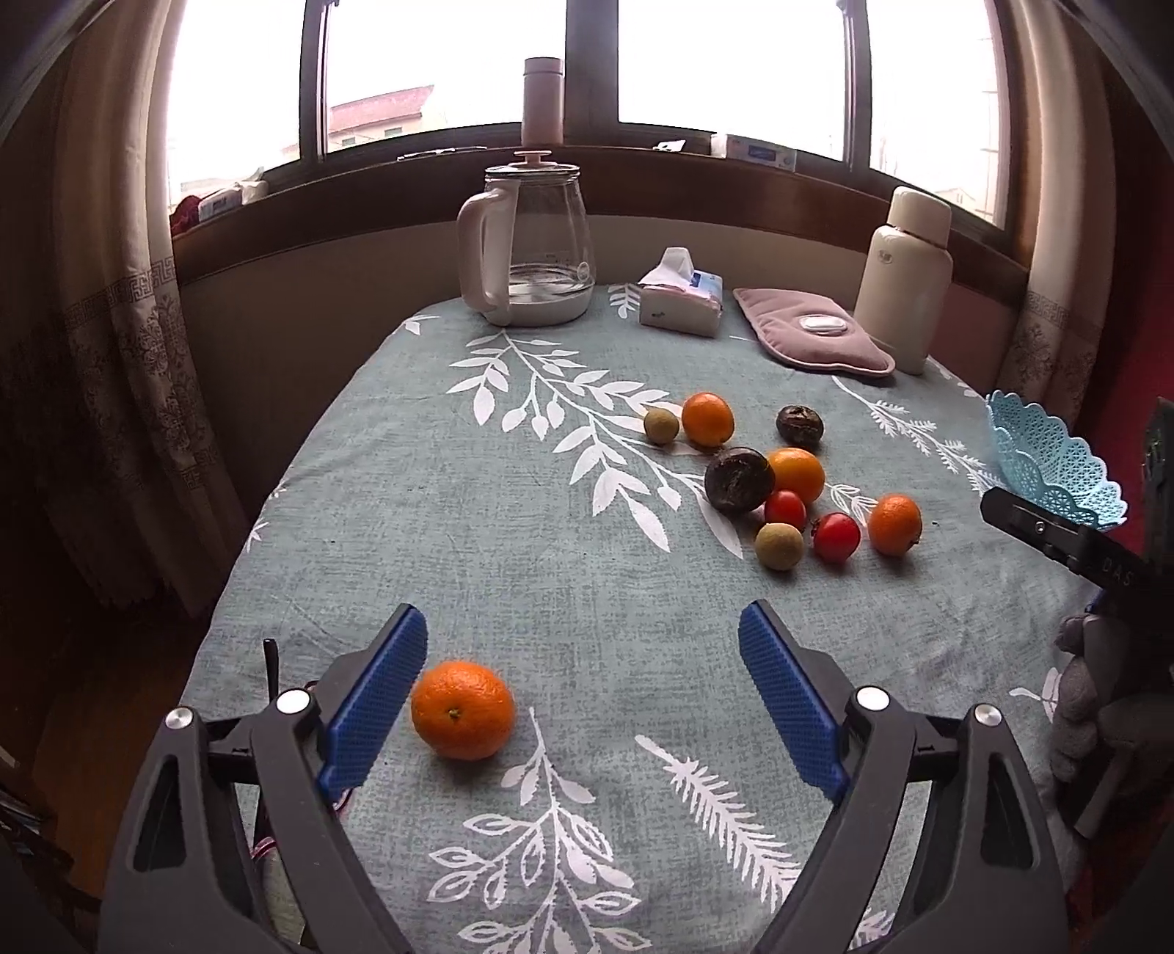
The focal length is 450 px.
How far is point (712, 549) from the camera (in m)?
0.24
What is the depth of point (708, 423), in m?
0.31
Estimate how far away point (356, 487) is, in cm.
26.6
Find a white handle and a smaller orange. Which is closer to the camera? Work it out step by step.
White handle: pixel (499, 200), depth ~ 38.9 cm
Smaller orange: pixel (706, 419), depth ~ 30.7 cm
Comparison: 30.7 < 38.9
Answer: smaller orange
